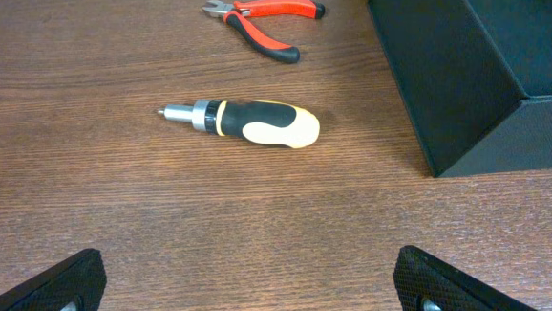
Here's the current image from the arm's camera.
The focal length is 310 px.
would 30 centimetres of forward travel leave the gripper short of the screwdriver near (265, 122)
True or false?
false

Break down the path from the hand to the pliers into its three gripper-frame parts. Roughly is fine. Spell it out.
two centimetres to the right, seven centimetres up, twenty-four centimetres forward

